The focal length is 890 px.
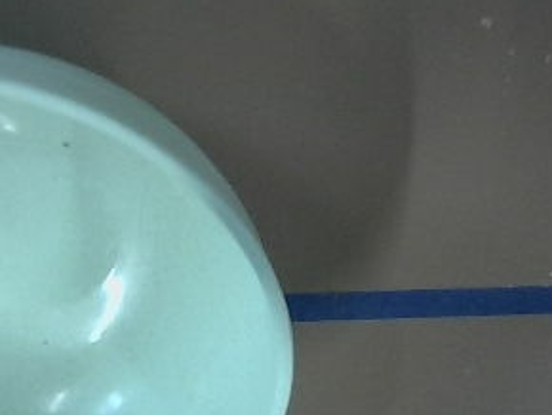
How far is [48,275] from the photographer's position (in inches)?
8.99

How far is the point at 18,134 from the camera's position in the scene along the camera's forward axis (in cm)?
20.6

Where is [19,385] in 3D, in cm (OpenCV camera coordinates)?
(-6.8, 4.8, 23.7)

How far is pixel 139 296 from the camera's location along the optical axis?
0.749ft

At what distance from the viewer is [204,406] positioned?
213 mm

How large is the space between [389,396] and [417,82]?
0.334ft

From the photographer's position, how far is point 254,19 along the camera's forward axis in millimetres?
200

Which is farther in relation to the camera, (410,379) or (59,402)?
(410,379)

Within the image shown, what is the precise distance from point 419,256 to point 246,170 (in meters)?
0.053

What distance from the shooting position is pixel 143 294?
0.747 ft

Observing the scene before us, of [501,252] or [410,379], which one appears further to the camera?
[410,379]

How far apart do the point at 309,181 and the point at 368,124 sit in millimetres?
21

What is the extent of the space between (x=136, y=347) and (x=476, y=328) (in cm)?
9.5

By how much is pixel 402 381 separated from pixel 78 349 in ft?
0.308

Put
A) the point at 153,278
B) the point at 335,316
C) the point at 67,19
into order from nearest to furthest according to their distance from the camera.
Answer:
the point at 67,19 → the point at 153,278 → the point at 335,316

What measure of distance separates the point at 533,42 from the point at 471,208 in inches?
1.83

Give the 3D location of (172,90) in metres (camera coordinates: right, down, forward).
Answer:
(-0.024, -0.028, 0.208)

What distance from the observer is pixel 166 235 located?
0.696 ft

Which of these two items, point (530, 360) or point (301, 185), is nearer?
point (301, 185)

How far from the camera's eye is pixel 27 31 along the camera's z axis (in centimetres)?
19.9

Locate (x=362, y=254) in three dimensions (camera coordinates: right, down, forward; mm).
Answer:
(23, 12, 236)

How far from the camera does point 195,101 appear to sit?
0.210 meters

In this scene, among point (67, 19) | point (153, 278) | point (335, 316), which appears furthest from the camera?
point (335, 316)
